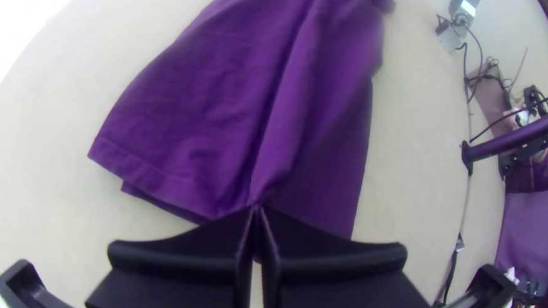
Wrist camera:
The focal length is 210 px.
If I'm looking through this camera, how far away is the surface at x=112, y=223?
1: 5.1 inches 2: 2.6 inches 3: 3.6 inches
1: 5.1 inches

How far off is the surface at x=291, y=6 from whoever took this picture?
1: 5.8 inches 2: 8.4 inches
2: 8.4 inches

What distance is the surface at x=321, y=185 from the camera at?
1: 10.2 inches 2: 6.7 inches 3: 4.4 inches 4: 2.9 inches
2: 6.7 inches

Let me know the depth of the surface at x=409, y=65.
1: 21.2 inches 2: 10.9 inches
2: 10.9 inches

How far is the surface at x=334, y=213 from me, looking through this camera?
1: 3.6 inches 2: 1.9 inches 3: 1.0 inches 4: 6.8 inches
4: 6.8 inches

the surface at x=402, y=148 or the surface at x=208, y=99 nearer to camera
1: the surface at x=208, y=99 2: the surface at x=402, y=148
1: the surface at x=208, y=99

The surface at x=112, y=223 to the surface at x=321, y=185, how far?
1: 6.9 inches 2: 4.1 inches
1: 6.9 inches

